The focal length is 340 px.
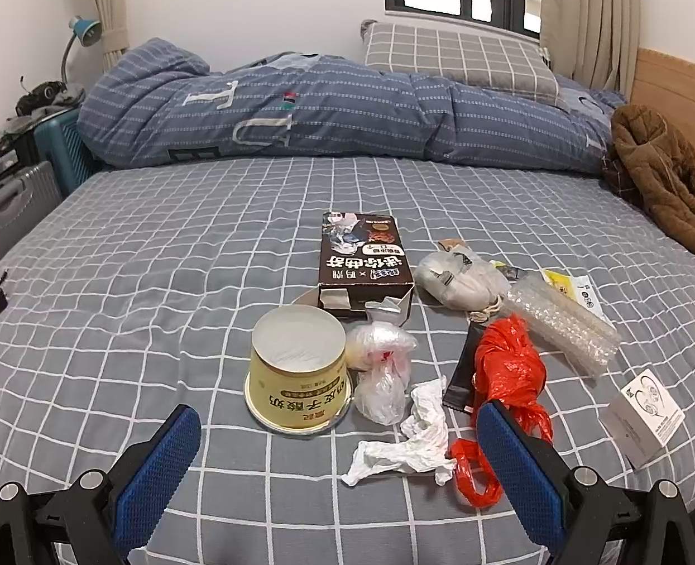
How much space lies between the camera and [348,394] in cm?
26.2

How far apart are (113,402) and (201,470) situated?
0.121 m

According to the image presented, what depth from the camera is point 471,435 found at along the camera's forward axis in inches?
9.30

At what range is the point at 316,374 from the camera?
0.703 feet

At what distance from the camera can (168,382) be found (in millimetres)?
269

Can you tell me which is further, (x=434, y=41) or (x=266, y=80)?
(x=434, y=41)

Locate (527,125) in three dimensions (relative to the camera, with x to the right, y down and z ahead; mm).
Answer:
(480, -430, 759)

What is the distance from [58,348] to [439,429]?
0.401m

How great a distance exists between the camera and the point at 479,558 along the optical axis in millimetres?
162

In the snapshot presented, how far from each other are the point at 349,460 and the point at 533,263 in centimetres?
38.0

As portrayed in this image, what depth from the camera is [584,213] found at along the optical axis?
0.635m

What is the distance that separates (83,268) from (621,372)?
0.741 m

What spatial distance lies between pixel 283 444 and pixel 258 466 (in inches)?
1.04

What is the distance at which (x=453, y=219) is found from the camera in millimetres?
549

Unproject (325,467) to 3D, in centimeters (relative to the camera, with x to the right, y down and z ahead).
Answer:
(-1.5, 12.9, 21.5)

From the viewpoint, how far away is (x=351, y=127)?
759 mm

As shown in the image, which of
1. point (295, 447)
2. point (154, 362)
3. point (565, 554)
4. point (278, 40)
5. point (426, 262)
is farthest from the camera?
point (278, 40)

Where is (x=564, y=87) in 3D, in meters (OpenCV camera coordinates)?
(0.766, -0.712, 0.892)

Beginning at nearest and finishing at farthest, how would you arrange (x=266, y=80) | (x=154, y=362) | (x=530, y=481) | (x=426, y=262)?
(x=530, y=481) → (x=154, y=362) → (x=426, y=262) → (x=266, y=80)

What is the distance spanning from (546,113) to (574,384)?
842 mm

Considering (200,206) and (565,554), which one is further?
(200,206)

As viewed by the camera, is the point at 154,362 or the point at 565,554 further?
the point at 154,362

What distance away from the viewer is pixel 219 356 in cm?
29.4
